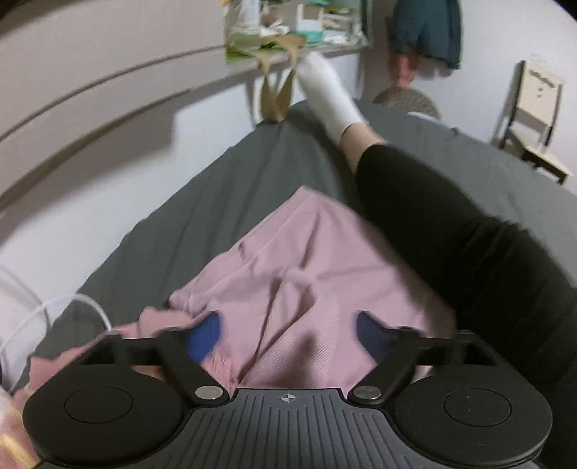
**The surface at (417,99) or the dark grey bed sheet at (202,224), which one's closer?**
the dark grey bed sheet at (202,224)

**how far between the surface at (289,320) and the surface at (258,74)
A rough figure will do.**
0.46 m

**Compute the depth of the crumpled pink ribbed knit garment at (318,273) in camera coordinates. A rough figure will do.**
0.28 m

**What's the z-distance of the surface at (258,74) from the camera? A rough figure will do.**
0.45 m

**If I'm looking through this camera, how far away is the surface at (289,320)? A rough figure will do.**
0.24 m

**The surface at (179,229) is less than 0.2 m from camera, true?**
no

